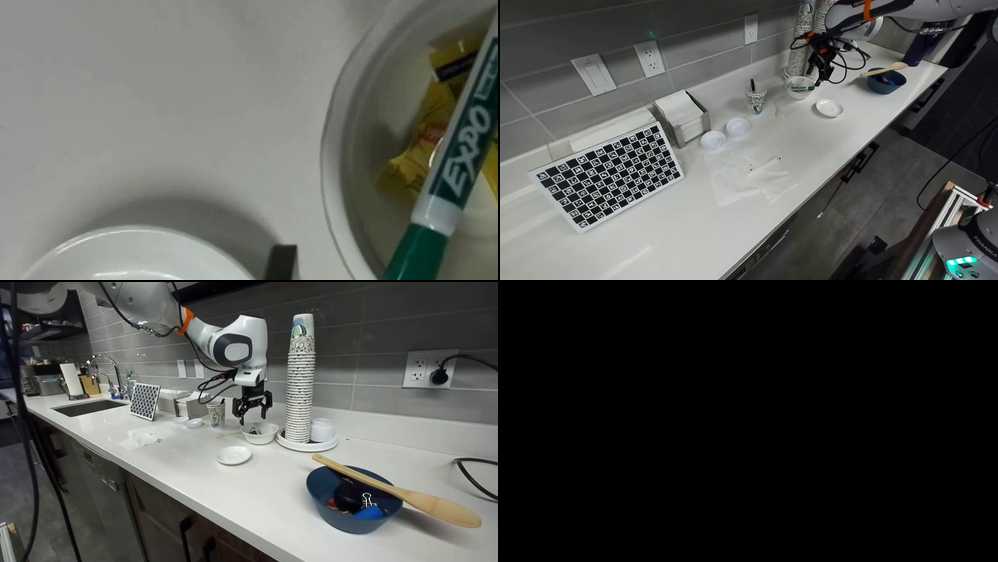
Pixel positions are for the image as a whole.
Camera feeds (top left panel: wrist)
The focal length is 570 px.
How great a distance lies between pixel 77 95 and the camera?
0.250 m

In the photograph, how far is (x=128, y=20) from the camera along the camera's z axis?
0.247 meters

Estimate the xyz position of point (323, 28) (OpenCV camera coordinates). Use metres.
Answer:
(0.032, -0.046, 0.242)

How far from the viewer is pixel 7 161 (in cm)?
25.3

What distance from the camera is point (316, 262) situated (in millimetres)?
244

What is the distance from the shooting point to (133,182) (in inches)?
9.81

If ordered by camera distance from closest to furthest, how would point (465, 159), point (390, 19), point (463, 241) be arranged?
point (465, 159), point (390, 19), point (463, 241)

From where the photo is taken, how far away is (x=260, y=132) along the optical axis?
0.245 m

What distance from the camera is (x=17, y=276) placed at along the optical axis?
254 mm

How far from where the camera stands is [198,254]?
0.762ft

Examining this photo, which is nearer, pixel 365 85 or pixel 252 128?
pixel 365 85

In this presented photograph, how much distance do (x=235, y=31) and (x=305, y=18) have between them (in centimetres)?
2.9

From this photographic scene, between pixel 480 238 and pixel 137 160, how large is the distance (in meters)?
0.150

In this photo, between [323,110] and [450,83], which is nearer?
[450,83]

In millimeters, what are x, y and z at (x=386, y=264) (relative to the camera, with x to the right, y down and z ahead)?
(49, 44, 196)

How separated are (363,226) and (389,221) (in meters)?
0.019

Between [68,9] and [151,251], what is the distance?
0.335 ft

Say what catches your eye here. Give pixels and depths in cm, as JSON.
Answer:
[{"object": "green marker", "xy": [469, 140], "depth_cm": 18.0}]
